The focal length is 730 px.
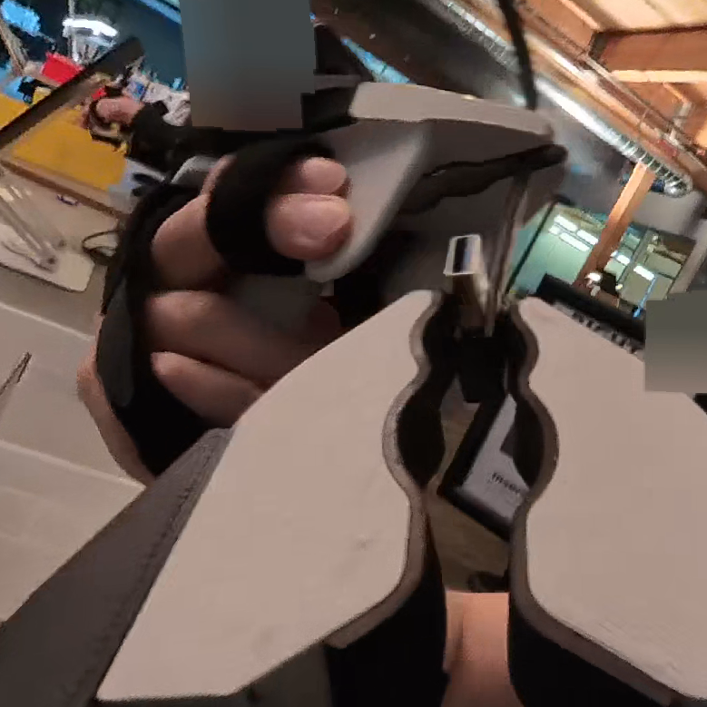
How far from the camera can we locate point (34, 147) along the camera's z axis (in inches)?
74.41

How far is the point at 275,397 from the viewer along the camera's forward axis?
10.4cm

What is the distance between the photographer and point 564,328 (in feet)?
0.36

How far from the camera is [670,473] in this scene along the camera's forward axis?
8.2 centimetres

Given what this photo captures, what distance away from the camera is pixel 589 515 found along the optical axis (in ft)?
0.26

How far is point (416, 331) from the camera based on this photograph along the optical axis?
114mm
